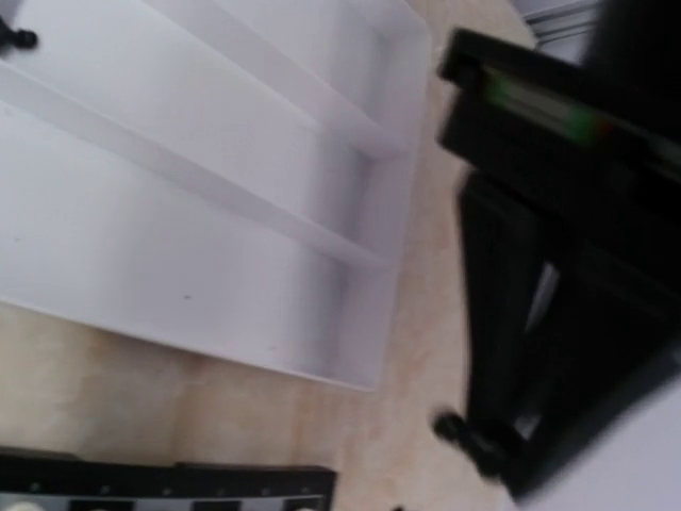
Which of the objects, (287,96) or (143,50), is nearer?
(143,50)

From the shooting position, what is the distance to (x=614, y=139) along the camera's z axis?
8.4 centimetres

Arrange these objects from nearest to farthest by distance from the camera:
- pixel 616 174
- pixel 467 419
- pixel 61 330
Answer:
1. pixel 616 174
2. pixel 467 419
3. pixel 61 330

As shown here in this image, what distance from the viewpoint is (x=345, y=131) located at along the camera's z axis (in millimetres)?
352

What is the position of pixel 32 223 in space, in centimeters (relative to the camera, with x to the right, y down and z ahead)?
(-12.5, -1.4, 20.7)

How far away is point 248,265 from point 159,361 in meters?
0.073

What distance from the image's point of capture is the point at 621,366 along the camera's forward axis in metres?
0.086

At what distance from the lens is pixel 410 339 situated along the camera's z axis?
1.356 ft

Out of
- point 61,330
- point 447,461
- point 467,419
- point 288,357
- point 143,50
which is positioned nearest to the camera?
point 467,419

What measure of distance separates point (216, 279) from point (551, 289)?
0.184 meters

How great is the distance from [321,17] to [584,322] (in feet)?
1.028

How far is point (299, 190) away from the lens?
12.86 inches

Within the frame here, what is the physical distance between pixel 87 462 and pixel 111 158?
0.442 feet

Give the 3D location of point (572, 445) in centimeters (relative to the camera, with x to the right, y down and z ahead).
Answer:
(4.9, 3.9, 10.4)

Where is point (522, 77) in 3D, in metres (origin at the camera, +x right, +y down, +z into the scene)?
(0.036, -0.034, 0.099)

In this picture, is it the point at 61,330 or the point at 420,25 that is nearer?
the point at 61,330

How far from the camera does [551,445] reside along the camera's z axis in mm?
107

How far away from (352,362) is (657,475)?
0.370 m

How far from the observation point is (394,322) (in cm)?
39.8

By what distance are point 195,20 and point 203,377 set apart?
0.185 meters

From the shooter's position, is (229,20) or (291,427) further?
(291,427)

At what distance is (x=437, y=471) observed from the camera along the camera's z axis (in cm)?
44.1

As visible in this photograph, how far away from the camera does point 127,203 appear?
24.2 cm
